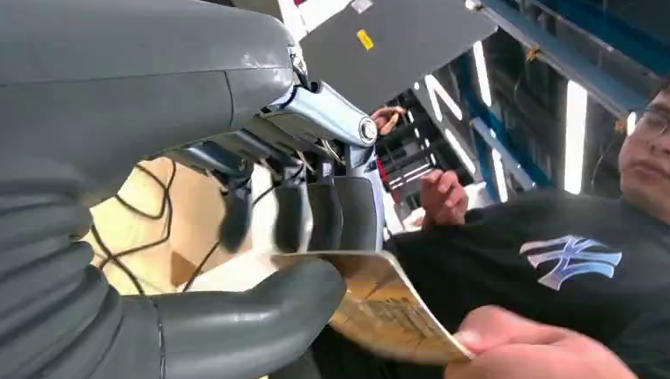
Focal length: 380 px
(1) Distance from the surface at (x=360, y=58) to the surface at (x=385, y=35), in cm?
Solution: Approx. 4.7cm.
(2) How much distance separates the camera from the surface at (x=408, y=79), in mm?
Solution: Approx. 495mm.
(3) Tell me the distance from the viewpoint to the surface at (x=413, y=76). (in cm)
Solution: Approx. 49.4cm.
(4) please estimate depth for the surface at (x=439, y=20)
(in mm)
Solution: Approx. 500mm.
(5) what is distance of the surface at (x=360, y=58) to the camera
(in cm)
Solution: Approx. 55.2cm.
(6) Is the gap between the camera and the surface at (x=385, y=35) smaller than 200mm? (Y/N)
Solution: N.
